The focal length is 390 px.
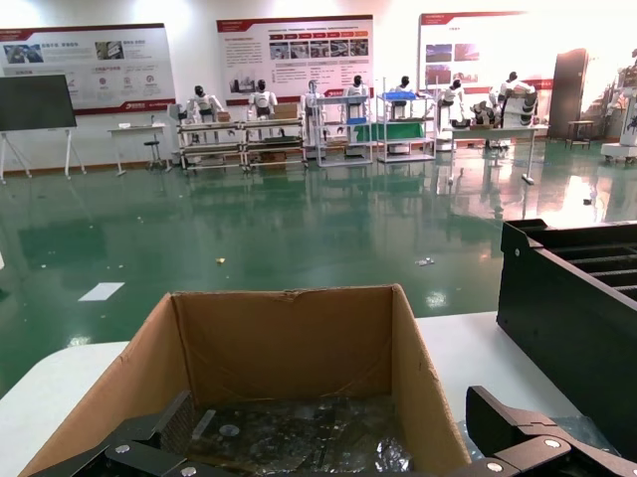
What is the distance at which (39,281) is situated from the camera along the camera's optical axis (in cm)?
291.5

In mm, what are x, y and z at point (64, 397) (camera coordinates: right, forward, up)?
(-316, 485, -202)

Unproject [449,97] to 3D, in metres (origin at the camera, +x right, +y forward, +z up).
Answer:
(2.138, 6.226, 2.225)

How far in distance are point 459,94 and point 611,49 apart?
2308mm

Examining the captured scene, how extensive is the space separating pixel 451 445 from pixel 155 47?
7.11 metres

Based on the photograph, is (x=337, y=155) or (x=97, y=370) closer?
(x=97, y=370)

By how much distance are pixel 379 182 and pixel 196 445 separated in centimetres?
511.5

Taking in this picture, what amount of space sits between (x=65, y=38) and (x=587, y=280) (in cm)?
745.0

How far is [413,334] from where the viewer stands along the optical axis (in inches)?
12.60

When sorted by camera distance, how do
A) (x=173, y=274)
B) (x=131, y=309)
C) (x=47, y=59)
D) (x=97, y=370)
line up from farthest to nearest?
(x=47, y=59), (x=173, y=274), (x=131, y=309), (x=97, y=370)

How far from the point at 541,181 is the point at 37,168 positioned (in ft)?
24.15

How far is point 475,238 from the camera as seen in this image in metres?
3.29

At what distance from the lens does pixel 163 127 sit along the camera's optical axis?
20.573 feet

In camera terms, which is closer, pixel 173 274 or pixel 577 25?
pixel 173 274

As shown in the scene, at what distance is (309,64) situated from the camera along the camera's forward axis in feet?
21.99

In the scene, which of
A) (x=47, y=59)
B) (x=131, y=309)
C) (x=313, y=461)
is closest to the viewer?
(x=313, y=461)

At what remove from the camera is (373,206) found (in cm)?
436.0

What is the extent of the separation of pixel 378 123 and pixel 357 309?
6242 mm

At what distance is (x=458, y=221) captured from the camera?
12.256 feet

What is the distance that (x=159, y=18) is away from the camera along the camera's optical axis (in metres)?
6.00

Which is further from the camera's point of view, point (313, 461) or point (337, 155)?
point (337, 155)

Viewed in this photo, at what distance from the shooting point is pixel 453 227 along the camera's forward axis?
360.4cm

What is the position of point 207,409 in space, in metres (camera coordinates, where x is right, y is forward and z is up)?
(-0.119, 0.426, -0.190)
